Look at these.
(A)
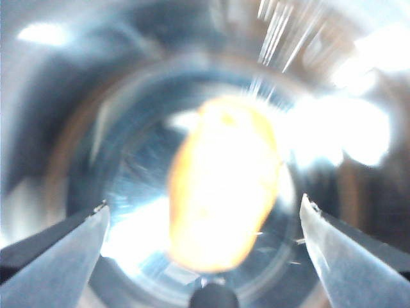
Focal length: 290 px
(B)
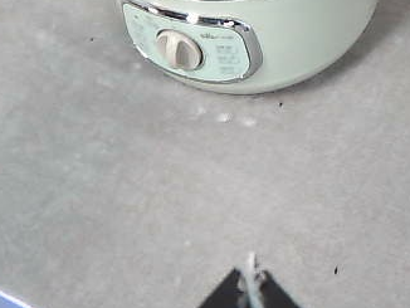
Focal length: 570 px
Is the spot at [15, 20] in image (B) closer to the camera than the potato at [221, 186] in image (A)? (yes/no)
no
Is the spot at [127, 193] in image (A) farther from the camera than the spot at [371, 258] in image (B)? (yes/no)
no
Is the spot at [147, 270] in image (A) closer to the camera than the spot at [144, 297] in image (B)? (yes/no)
yes
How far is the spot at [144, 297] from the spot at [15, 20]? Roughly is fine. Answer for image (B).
347 mm
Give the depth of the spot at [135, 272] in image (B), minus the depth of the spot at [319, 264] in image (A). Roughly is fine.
344 mm
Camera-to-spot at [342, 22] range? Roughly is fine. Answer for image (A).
137 mm
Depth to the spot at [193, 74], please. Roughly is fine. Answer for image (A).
189 mm
